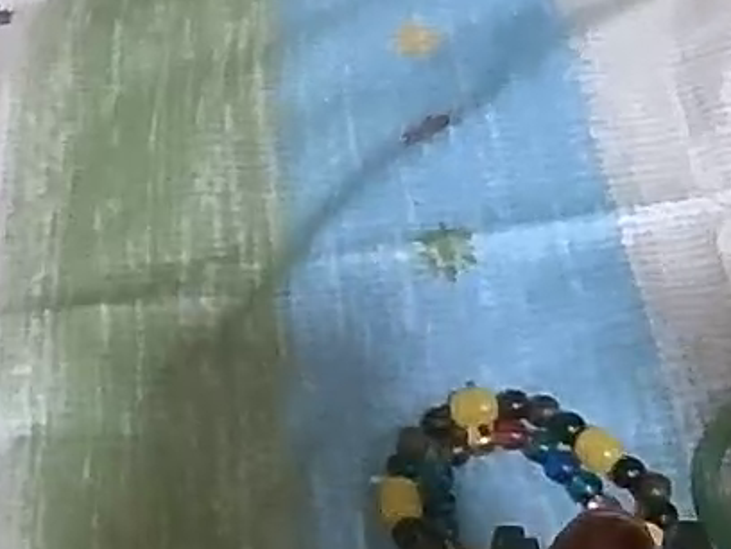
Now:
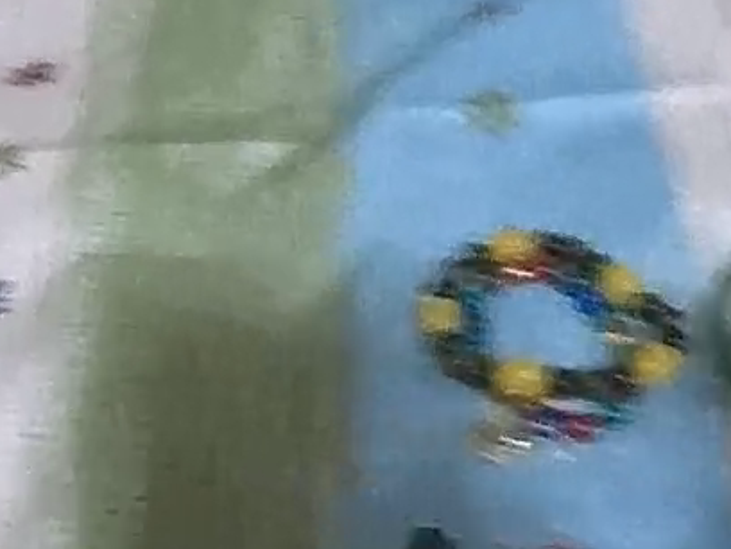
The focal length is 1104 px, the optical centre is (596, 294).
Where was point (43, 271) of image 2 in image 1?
out of view
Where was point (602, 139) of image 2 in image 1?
[570, 272]
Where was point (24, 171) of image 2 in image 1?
out of view
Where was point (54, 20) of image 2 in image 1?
out of view
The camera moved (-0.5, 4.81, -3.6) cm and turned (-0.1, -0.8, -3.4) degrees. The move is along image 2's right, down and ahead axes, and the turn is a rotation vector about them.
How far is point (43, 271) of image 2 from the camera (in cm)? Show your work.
Match in image 1: out of view, so can't triangulate
Depth by eye ≈ 34.3 cm
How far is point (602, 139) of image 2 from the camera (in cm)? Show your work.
Match in image 1: (570, 272)
Lens distortion: small
Corrected for the turn = (570, 272) rotated by (0.1, 0.8, 3.4) degrees = (587, 269)
Parallax in y = 269 − 139 = 130 px
Pixels from centre = 269 − 294 = -25 px
Depth = (focal length × move down − pixels from centre × move ahead) / parallax = (1104 × 4.81 − (-25) × (-3.6)) / 130 = (5310.24 − 90) / 130 = 5220.24 / 130 = 40.2 cm
